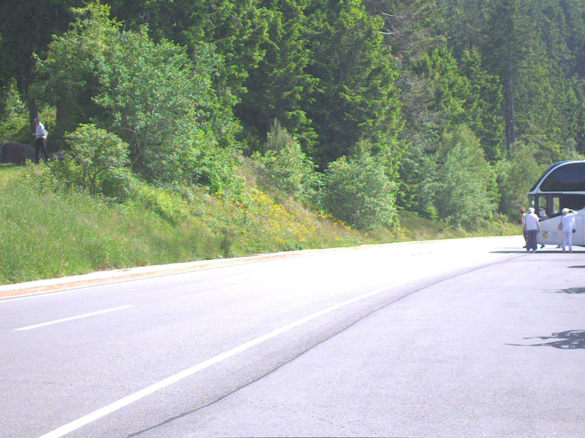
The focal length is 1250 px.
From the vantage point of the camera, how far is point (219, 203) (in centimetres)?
4942

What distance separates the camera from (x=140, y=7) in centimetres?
5525

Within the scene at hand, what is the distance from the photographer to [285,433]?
26.5ft

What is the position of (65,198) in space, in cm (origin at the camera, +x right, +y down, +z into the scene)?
(-682, -62, 3778)

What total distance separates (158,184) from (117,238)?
9200 mm

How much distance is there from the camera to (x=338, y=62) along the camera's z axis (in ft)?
243

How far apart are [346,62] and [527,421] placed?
66.1 metres

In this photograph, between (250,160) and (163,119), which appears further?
(250,160)

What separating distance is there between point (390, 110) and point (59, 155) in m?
28.4

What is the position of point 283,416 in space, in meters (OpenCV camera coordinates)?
(-0.06, 1.35, 8.66)

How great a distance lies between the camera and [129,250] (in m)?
36.1

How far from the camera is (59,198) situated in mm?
37522

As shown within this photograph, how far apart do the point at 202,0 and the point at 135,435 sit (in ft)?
157

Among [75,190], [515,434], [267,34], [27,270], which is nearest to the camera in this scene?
[515,434]

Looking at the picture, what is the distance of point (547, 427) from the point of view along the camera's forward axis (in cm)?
829

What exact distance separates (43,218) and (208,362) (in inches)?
895

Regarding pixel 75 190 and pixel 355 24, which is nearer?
pixel 75 190

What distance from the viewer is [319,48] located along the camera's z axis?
71970 mm

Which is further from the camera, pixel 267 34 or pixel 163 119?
pixel 267 34

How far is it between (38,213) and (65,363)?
22512 mm

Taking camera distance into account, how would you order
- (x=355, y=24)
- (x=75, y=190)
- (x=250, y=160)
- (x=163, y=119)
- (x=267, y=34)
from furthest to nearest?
(x=355, y=24) > (x=267, y=34) > (x=250, y=160) > (x=163, y=119) > (x=75, y=190)

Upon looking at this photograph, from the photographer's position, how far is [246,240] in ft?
154

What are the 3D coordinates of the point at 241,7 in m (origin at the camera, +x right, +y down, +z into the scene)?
(-2.27, -9.39, 55.77)
